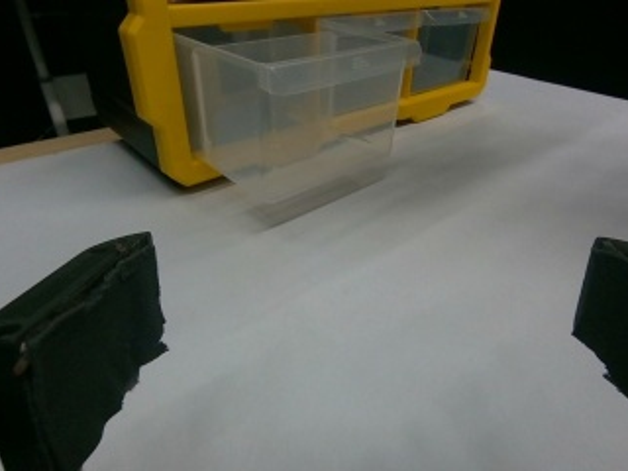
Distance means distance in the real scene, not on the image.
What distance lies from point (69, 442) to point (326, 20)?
1.069ft

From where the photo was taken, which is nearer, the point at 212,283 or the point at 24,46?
the point at 212,283

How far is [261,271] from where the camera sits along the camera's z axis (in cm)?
23.8

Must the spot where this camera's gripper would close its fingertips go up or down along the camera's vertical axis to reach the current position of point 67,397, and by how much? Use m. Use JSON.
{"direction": "down", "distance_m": 0.017}

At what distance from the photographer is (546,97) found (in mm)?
530

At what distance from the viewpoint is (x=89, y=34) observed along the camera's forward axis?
0.328 m

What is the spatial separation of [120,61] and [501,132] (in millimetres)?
348

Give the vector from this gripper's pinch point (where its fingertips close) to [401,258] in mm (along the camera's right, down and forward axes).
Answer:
(38, 6, 137)

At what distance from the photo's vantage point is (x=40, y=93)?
1.427 m

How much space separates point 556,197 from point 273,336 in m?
0.245

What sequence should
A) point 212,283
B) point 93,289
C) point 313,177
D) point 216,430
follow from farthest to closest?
point 313,177, point 212,283, point 216,430, point 93,289

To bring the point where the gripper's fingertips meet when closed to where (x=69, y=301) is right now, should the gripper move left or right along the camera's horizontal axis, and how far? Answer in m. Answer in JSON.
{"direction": "left", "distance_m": 0.053}

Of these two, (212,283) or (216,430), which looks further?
(212,283)

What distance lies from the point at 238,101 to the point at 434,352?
0.164 metres

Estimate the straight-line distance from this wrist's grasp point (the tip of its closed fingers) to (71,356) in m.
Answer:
0.070

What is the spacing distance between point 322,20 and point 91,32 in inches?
6.81

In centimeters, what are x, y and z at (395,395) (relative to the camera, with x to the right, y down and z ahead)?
(3.3, 6.5, 17.3)

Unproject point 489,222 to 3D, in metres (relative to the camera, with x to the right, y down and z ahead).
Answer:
(0.118, -0.009, 0.282)

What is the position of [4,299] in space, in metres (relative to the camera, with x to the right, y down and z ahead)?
(-0.155, 0.032, 0.218)

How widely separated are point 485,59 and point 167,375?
0.478m

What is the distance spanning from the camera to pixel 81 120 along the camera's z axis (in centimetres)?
153.0

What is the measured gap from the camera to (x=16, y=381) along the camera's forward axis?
0.195 ft

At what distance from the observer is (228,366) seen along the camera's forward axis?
7.25 inches

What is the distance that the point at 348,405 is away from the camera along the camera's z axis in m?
0.169

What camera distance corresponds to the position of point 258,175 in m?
0.251

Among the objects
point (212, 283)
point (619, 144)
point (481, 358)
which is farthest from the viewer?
point (619, 144)

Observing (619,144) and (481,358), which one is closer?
(481,358)
